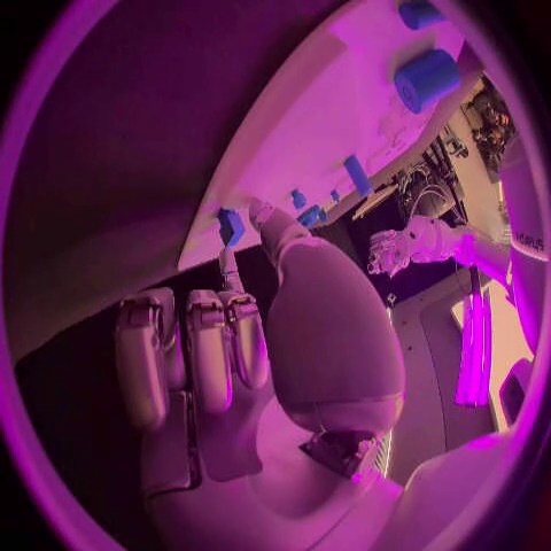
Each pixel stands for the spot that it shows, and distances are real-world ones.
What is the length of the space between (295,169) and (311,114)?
1.77 inches

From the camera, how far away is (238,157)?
80 mm

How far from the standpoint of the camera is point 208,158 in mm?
81

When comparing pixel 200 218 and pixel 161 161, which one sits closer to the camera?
pixel 161 161

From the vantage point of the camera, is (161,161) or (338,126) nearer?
(161,161)

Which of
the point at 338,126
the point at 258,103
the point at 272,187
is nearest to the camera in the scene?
the point at 258,103

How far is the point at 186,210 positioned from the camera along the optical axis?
0.353 ft

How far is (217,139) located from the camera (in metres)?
0.073

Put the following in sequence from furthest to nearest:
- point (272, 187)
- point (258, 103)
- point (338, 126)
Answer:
point (272, 187) → point (338, 126) → point (258, 103)

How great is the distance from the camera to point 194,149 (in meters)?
0.070

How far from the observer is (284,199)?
0.150 metres

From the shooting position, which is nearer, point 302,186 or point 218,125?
point 218,125

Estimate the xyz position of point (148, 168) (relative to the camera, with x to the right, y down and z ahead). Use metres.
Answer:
(-0.065, -0.046, 0.060)

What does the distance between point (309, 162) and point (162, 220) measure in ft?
0.397

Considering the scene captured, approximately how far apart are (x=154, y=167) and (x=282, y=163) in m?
0.080

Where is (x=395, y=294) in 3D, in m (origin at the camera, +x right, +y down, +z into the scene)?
(2.096, 0.243, 2.114)

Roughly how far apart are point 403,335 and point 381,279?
2.803 ft

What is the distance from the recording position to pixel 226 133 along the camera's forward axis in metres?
0.073

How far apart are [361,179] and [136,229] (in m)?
0.206

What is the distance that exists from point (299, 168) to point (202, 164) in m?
0.072

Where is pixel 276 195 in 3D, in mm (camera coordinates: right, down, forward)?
(5, -58, 134)

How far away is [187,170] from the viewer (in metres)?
0.079

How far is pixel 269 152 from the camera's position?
3.12 inches
